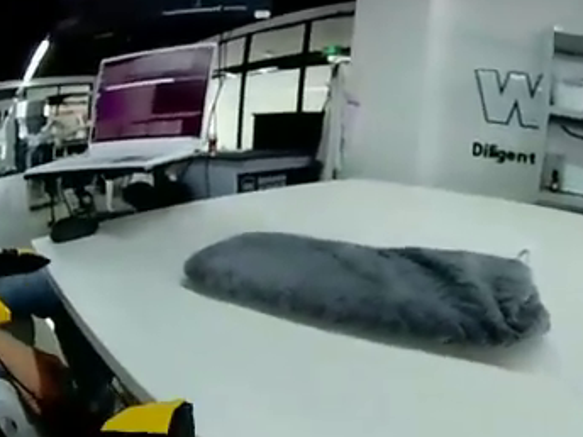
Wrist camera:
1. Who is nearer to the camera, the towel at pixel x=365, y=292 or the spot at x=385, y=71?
The towel at pixel x=365, y=292
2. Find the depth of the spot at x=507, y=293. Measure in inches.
About 10.1 inches
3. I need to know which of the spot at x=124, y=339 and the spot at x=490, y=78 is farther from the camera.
The spot at x=490, y=78
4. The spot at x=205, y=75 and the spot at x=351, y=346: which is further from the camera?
The spot at x=205, y=75
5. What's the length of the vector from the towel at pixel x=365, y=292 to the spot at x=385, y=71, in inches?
About 112.8 inches
